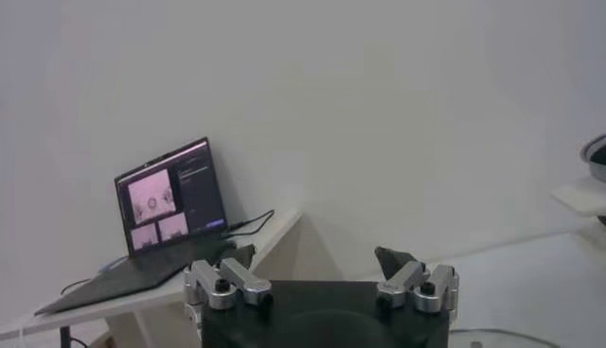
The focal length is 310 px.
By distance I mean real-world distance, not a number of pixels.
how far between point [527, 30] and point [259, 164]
0.623 meters
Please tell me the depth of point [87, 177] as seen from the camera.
0.993 meters
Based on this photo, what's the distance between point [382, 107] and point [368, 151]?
0.102 meters
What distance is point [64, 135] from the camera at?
0.990 meters
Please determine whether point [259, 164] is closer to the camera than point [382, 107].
no
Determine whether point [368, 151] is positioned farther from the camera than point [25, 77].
no
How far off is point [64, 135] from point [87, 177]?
0.152 meters
